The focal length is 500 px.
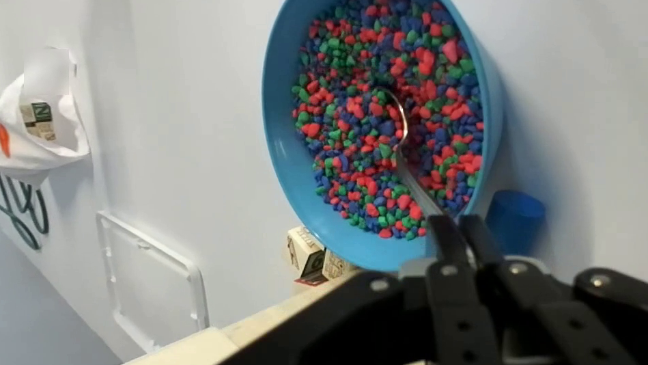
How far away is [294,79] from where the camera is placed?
35.5 cm

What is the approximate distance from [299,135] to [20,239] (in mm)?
1468

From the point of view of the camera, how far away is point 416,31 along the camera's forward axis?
0.270 m

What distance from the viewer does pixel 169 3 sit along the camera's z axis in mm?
560

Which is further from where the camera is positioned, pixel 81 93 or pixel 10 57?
pixel 10 57

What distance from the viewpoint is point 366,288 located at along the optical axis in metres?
0.117

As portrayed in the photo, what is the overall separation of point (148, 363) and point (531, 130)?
237 mm

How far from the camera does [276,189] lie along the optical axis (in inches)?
19.09

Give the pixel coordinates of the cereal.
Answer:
(351, 130)

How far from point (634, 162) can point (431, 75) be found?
0.367ft

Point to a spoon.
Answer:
(417, 186)

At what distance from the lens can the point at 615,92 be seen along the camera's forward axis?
0.234 m

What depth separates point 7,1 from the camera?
42.55 inches

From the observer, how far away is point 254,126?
0.488 metres

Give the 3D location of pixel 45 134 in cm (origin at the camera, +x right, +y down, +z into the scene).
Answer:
(-47.0, -8.0, 89.9)

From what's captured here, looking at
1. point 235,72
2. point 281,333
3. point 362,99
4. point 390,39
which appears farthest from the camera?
point 235,72

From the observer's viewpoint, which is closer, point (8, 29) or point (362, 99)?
point (362, 99)

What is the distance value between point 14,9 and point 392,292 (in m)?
1.190

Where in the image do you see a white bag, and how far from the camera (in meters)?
[37, 153], 0.916 meters

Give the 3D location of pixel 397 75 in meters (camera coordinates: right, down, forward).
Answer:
(0.043, -0.063, 0.291)
